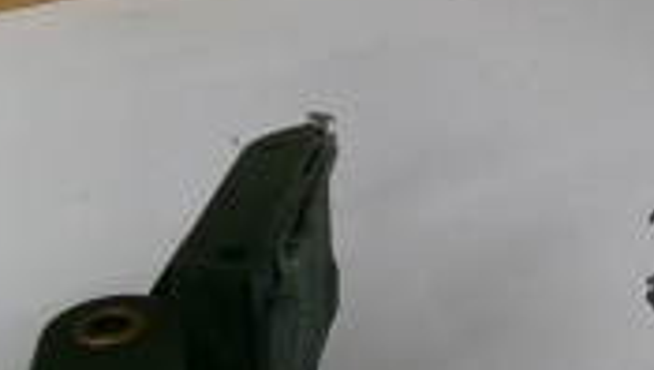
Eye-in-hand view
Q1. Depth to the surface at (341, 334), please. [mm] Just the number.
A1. 156

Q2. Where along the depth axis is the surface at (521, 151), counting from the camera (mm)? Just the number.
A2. 185

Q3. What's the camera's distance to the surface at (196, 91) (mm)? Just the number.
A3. 187

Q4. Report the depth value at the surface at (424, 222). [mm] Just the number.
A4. 171

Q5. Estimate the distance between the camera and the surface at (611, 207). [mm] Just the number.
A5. 178

